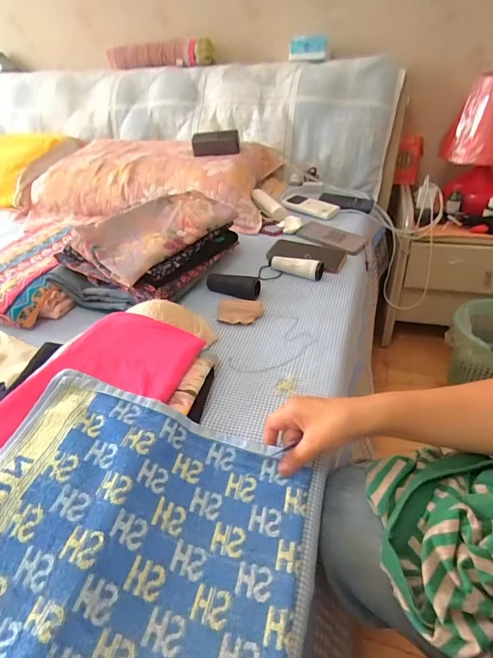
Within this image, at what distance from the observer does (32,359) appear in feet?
1.89

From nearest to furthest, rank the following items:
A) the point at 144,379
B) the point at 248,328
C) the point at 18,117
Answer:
the point at 144,379, the point at 248,328, the point at 18,117

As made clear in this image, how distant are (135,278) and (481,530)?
1.873 ft

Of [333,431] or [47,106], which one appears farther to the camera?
[47,106]

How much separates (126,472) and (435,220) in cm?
108.6

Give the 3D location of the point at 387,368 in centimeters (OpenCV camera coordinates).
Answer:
(47.9, 13.4, 129.0)

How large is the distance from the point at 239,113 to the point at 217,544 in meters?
1.21

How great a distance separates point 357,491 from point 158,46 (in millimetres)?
1560

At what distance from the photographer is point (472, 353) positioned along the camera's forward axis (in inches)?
40.50

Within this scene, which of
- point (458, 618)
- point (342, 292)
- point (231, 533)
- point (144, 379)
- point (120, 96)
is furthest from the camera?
point (120, 96)

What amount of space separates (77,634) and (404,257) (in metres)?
1.10

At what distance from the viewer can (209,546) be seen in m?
0.38

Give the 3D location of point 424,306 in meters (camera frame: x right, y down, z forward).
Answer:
(0.558, -0.070, 1.187)

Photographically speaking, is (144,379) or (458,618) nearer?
(458,618)

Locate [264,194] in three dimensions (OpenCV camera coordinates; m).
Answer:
(0.049, -0.369, 1.048)

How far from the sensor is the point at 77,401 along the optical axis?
0.47m

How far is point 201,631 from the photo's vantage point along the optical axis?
0.33 meters

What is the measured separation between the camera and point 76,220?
106.4cm

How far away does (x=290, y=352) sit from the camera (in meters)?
0.61

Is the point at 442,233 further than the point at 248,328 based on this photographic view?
Yes

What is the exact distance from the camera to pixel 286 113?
1.15 m

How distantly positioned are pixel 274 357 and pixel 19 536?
0.39m

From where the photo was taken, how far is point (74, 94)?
4.347ft
